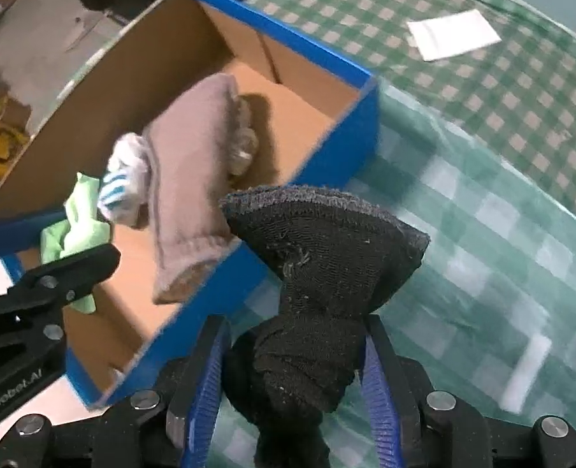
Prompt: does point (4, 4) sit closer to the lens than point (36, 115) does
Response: No

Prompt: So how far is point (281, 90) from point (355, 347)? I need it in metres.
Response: 0.329 meters

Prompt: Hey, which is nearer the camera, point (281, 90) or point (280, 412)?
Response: Point (280, 412)

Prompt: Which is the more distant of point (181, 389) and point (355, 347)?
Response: Point (355, 347)

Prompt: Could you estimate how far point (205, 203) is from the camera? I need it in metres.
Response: 0.285 meters

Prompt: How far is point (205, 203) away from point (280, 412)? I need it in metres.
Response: 0.202 meters

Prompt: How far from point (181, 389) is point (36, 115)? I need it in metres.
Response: 1.842 meters

